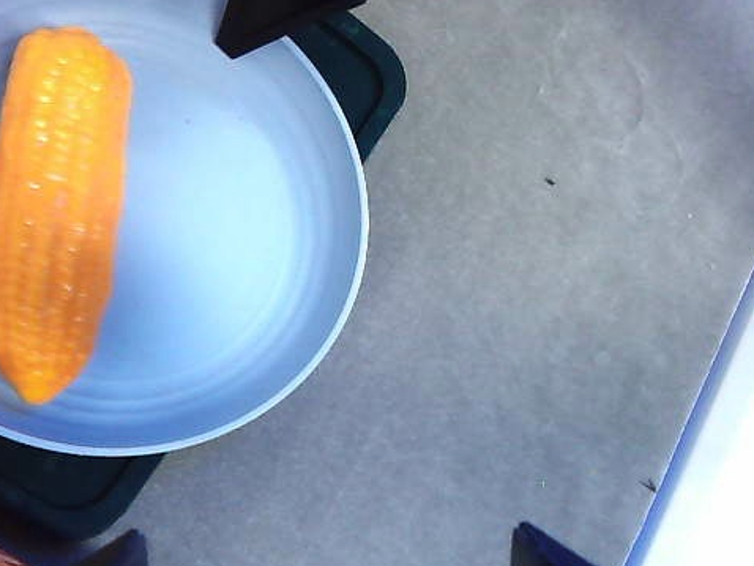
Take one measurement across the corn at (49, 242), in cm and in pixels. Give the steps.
True size ≈ 14.8 cm
Opposite edges: (28, 403), (77, 29)
Size in pixels = √((77 − 28)² + (403 − 29)²) = 377 px
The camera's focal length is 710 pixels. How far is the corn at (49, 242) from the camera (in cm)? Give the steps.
Distance from the camera = focal length × true size / size in pixels = 710 × 14.8 / 377 = 27.9 cm
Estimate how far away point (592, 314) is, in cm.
36.7
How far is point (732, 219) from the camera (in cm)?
39.8
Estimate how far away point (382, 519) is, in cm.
32.6
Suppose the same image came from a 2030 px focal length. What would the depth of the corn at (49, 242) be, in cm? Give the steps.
Distance from the camera = focal length × true size / size in pixels = 2030 × 14.8 / 377 = 79.7 cm
